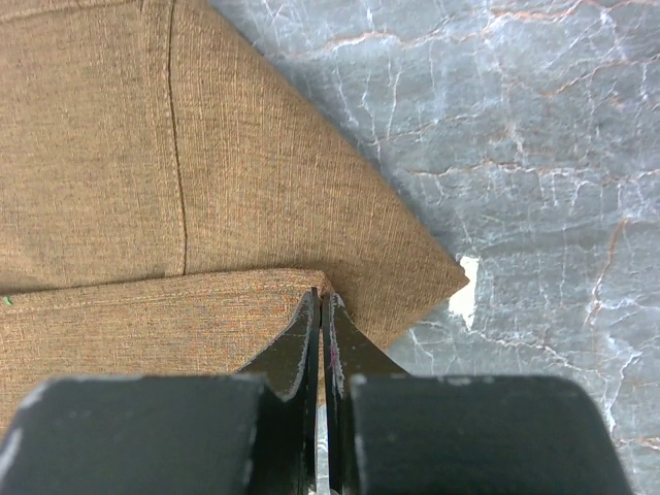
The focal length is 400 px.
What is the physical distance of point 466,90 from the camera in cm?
15.4

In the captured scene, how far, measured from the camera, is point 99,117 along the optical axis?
187 millimetres

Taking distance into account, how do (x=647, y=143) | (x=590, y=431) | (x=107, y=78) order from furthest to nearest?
(x=107, y=78) > (x=647, y=143) > (x=590, y=431)

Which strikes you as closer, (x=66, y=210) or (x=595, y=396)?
(x=595, y=396)

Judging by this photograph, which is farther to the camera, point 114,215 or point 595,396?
point 114,215

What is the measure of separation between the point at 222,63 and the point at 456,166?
9.7 centimetres

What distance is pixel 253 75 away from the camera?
14.9cm

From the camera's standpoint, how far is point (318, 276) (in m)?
0.168

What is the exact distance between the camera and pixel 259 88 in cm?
15.0

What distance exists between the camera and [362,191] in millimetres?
159

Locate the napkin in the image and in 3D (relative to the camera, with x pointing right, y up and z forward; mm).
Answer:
(206, 186), at (-52, 26, 171)

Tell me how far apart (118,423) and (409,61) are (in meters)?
0.160

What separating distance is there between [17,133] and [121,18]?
0.266ft

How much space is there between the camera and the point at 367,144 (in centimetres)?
16.5

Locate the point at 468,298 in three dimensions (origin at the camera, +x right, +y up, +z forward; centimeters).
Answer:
(5.8, -2.1, 16.6)

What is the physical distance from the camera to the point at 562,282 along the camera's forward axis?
0.157 metres

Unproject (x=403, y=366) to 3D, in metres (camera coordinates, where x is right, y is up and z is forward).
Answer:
(0.033, -0.052, 0.177)

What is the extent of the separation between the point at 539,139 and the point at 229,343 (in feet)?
0.515
